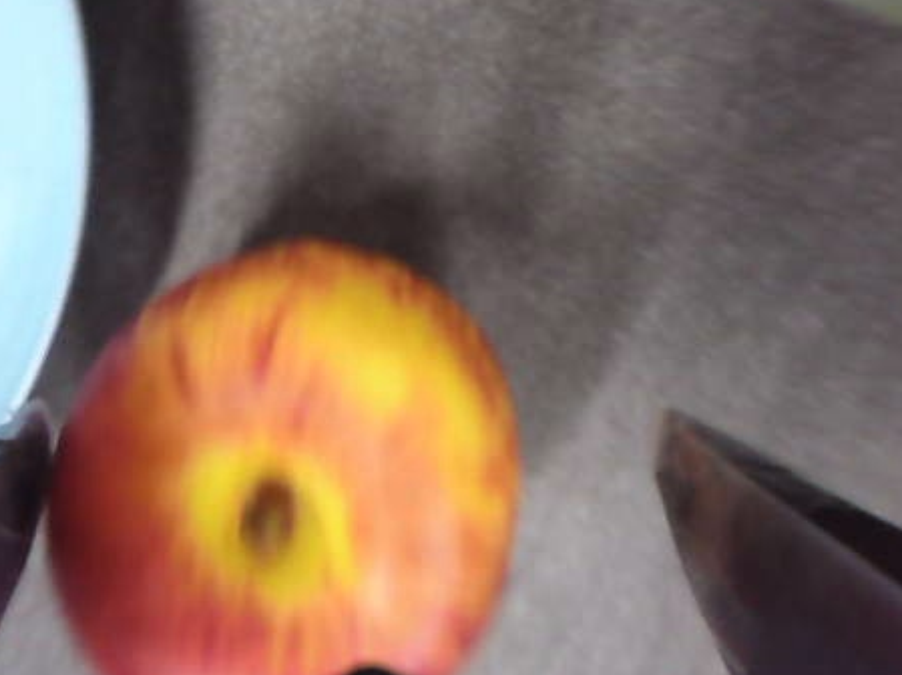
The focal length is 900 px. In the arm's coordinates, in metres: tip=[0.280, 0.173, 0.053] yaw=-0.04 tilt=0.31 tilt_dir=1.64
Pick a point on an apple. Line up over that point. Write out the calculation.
Apple: at (282, 485)
Spot straight below the gripper: (356, 435)
Error right in the picture ≈ -0.009 m
Error up in the picture ≈ -0.002 m
Picture right, in the arm's axes = (cos(yaw), sin(yaw)) = (cos(-0.04), sin(-0.04)) = (0.999, -0.040)
Picture up, in the arm's axes = (-sin(yaw), cos(yaw)) = (0.040, 0.999)
Move = error right × picture right + error up × picture up = -0.009 × (0.999, -0.040) + (-0.002) × (0.040, 0.999) = (-0.009, -0.002) m
Target = tip + move = (0.280, 0.173) + (-0.009, -0.002) = (0.271, 0.171) m
Length of the move = √((-0.009)² + (-0.002)²) = 0.009 m
Lined up to begin with (within 0.02 m)? 0.009 < 0.02, so yes
